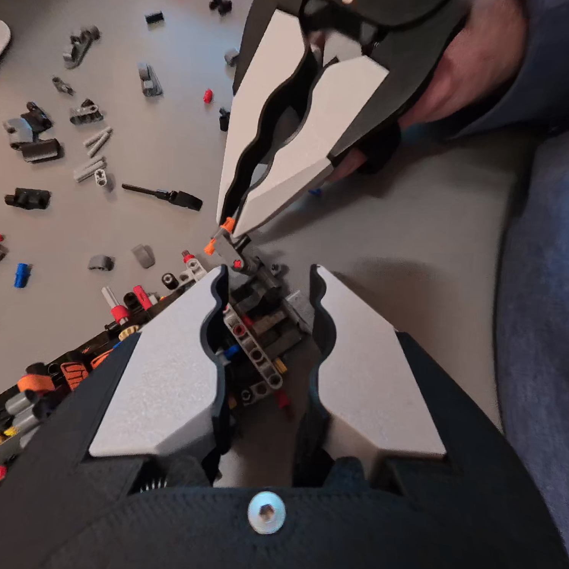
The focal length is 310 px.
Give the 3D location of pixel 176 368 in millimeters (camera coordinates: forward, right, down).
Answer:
(78, -29, 22)

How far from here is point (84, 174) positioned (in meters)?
0.218

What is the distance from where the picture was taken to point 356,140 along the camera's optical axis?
0.141 metres

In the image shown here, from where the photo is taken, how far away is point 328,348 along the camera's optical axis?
93 mm

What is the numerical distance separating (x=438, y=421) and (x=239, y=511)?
0.152ft

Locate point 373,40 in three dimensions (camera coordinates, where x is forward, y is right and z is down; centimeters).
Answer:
(13.8, 3.7, -10.2)

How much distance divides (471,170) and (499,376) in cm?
15.1

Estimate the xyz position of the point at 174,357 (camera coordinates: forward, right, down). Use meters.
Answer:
(0.081, -0.031, 0.020)

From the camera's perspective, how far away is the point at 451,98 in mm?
174

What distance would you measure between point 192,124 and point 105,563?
26.9 centimetres

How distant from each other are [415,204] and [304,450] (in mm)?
181

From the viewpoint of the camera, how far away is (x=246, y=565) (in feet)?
0.135

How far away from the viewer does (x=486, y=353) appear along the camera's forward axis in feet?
0.623

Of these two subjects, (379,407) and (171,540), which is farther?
(379,407)

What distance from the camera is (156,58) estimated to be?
0.272 metres

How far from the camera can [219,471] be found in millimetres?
156

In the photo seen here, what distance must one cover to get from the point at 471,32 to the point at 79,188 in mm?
252

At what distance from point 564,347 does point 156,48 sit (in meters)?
0.366

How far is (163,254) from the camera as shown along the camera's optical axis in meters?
0.203
